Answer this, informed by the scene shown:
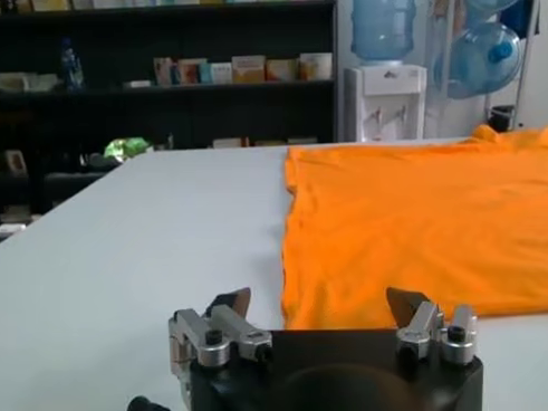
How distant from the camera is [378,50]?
1520mm

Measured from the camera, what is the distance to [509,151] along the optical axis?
0.540 metres

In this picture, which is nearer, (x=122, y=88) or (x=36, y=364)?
(x=36, y=364)

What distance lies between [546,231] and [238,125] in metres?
1.718

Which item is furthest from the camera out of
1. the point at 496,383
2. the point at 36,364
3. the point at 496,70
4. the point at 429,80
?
the point at 429,80

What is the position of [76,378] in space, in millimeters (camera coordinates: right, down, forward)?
(-108, 94, 208)

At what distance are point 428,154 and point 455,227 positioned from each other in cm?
25.7

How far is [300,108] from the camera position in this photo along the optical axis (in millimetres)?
1859

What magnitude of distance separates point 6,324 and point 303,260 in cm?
20.8

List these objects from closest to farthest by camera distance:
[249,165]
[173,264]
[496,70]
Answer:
[173,264] < [249,165] < [496,70]

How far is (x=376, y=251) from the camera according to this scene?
0.300m

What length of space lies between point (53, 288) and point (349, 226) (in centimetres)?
25.2

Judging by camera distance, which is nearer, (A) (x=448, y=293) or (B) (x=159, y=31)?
(A) (x=448, y=293)

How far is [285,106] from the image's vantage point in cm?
186.0

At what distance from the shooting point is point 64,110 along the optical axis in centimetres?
193.7

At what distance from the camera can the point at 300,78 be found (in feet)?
5.643

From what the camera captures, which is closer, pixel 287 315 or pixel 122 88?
pixel 287 315

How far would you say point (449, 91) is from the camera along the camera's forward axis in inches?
61.79

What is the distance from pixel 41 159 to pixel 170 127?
0.623 m

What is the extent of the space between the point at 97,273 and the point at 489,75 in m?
1.587

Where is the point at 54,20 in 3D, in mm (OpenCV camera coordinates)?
(-948, -799, 1670)

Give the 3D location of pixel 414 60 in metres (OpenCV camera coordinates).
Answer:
(0.693, -0.711, 1.753)

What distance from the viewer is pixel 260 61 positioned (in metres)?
1.719
